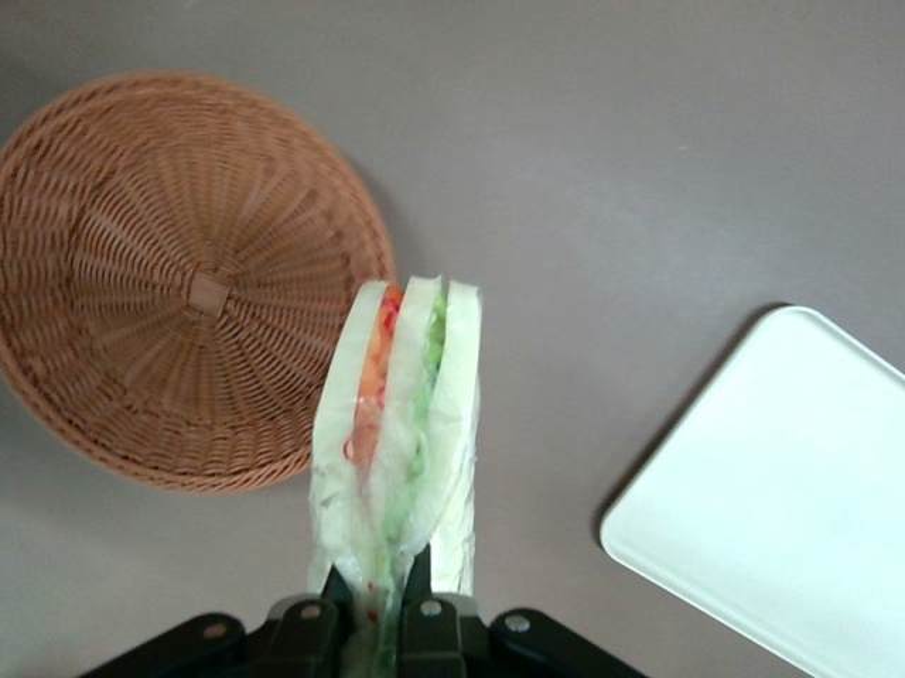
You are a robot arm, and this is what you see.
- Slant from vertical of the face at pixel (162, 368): 89°
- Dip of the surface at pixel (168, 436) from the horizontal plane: 59°
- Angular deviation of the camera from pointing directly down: 13°
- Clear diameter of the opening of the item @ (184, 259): 26.9 cm
